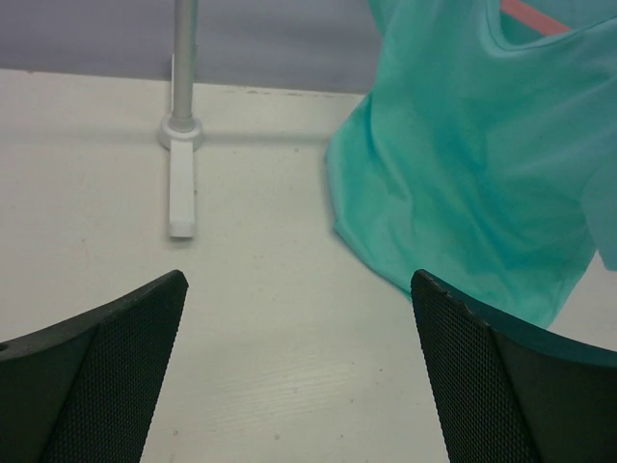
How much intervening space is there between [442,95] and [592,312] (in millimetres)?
397

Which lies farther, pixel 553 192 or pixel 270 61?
pixel 270 61

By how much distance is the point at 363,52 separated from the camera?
0.717m

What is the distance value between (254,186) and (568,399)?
49.4 cm

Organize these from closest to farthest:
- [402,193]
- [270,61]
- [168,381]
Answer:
[168,381] < [402,193] < [270,61]

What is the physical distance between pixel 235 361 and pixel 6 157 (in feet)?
1.246

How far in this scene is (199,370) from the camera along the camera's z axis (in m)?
0.374

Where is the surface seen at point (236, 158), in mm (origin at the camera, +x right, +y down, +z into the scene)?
(-115, -112, 555)

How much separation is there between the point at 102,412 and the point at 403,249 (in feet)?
1.493

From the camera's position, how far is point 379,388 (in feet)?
1.345

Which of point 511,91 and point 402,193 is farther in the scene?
point 402,193

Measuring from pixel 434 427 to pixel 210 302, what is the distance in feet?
0.912

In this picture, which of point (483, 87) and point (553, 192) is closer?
point (553, 192)

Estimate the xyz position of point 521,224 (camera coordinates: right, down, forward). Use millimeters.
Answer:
(264, -13, 478)

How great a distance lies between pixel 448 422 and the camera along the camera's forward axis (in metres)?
0.108

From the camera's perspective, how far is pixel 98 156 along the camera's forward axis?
1.620 feet

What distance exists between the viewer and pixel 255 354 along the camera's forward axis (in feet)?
1.305

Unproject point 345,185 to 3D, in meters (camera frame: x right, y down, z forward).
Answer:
(0.045, -0.072, 0.553)

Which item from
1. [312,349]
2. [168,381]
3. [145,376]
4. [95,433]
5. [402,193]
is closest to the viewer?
[95,433]

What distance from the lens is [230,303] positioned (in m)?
0.423

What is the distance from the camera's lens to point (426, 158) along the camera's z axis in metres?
0.556

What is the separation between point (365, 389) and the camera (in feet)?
1.331
